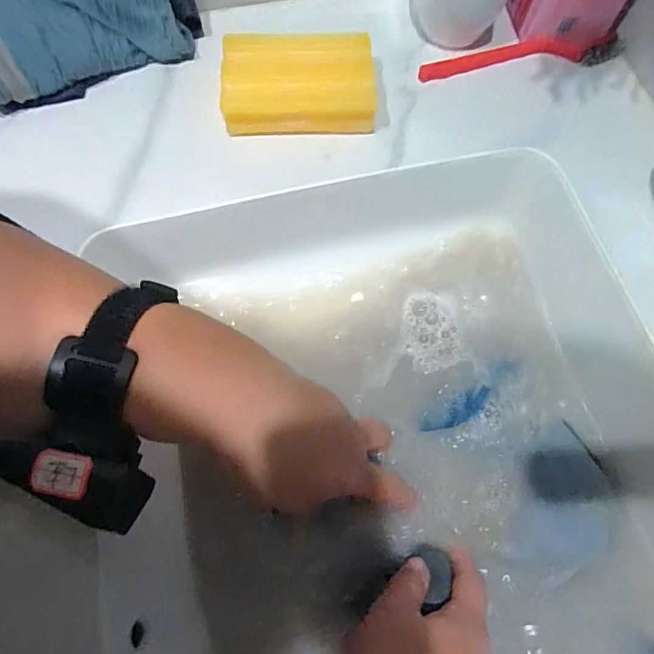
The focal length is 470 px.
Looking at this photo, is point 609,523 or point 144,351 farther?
point 609,523

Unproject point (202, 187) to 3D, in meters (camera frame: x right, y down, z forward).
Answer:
(-0.086, -0.096, 0.326)

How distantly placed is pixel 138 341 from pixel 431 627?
0.651ft

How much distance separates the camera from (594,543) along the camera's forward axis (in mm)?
310

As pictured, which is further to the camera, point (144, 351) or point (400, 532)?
point (400, 532)

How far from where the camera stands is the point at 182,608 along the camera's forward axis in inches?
11.09

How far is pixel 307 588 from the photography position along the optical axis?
30.2 cm

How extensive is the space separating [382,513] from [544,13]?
1.259 feet

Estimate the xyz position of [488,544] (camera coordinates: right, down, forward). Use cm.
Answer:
(10.6, 14.3, 31.0)

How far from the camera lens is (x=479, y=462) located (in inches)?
13.03

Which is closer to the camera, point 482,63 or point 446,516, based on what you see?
point 446,516

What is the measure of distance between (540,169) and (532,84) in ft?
0.269

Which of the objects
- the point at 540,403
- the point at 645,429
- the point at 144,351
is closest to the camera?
the point at 144,351

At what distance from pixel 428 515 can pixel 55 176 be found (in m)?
0.343

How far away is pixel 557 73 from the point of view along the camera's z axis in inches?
14.75

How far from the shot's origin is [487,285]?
0.378m

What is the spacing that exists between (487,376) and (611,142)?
0.201m

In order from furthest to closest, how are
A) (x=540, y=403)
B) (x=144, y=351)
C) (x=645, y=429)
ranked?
(x=540, y=403), (x=645, y=429), (x=144, y=351)

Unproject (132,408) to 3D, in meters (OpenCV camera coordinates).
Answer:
(-0.090, 0.038, 0.218)

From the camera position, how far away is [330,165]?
1.102 ft

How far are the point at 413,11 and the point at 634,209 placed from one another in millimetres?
228

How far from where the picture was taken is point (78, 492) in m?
0.219

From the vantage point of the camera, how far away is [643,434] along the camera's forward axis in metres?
0.309
